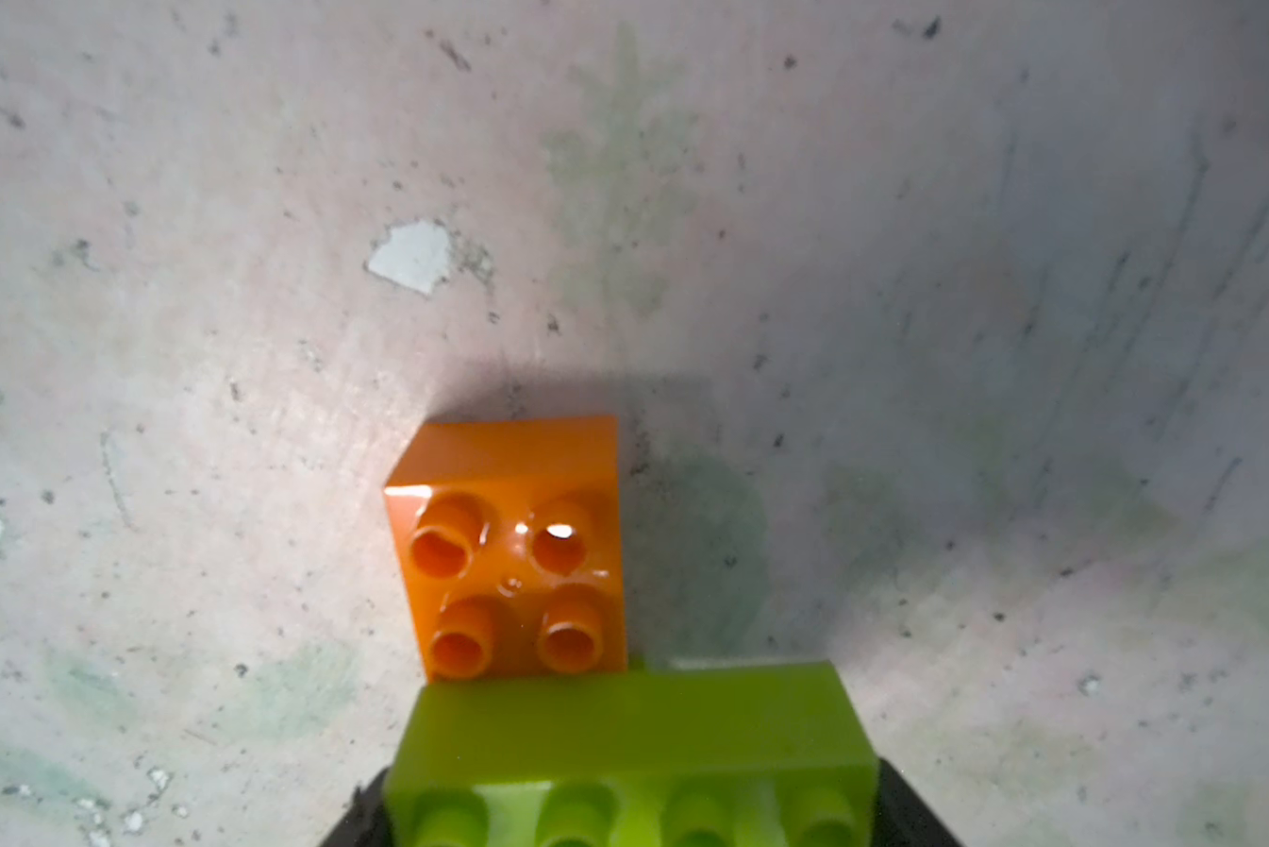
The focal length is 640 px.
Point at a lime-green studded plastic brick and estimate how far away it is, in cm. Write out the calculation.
Pixel: (625, 812)
Edge pixels: (394, 832), (872, 812)
Apparent size = sqrt((872 - 394)^2 + (832 - 812)^2) = 478 px
Physical size ≈ 5.9 cm
Distance from the camera = focal length * physical size / apparent size = 640 * 5.9 / 478 = 7.9 cm
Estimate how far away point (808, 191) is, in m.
0.09
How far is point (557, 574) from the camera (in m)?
0.09
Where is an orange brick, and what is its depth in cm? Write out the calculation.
Pixel: (499, 497)
Edge pixels: (397, 553), (620, 542)
Apparent size = sqrt((620 - 397)^2 + (553 - 542)^2) = 223 px
Physical size ≈ 3.0 cm
Distance from the camera = focal length * physical size / apparent size = 640 * 3.0 / 223 = 8.6 cm
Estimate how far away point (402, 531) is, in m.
0.09
